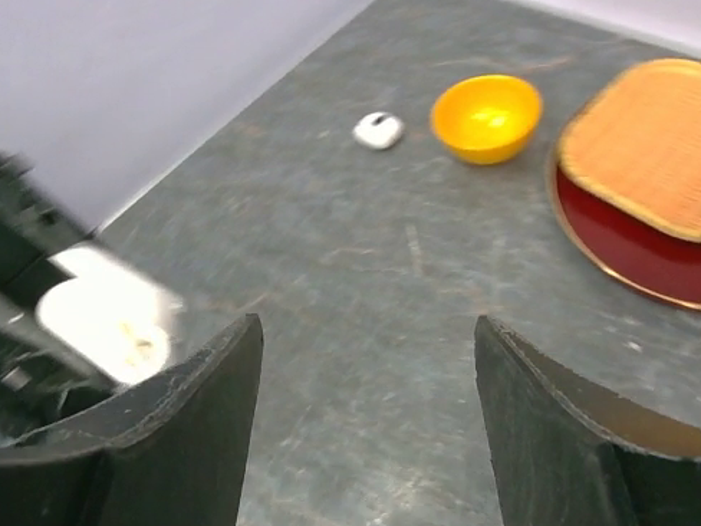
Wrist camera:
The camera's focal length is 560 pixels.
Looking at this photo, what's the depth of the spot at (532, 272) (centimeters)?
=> It's 54.0 cm away.
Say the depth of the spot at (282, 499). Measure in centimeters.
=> It's roughly 49.7 cm from the lens.
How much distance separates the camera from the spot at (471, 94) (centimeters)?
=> Around 62.4 cm.
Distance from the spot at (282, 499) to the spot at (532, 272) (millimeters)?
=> They're about 311 mm apart.
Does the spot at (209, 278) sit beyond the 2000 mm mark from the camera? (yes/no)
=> no
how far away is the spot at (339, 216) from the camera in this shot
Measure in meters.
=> I'd estimate 0.652 m.
